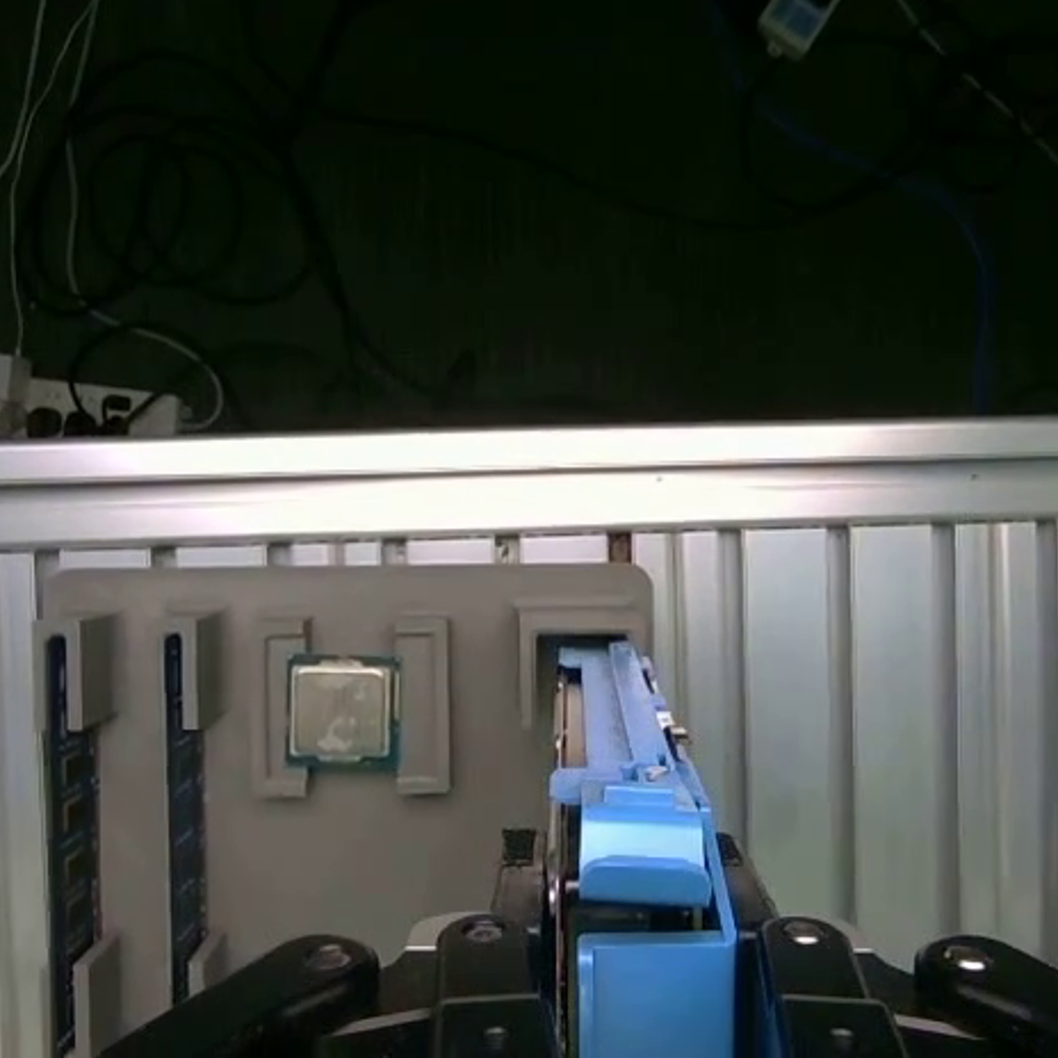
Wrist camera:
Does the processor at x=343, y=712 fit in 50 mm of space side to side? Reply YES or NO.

YES.

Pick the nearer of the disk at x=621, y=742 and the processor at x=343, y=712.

The disk.

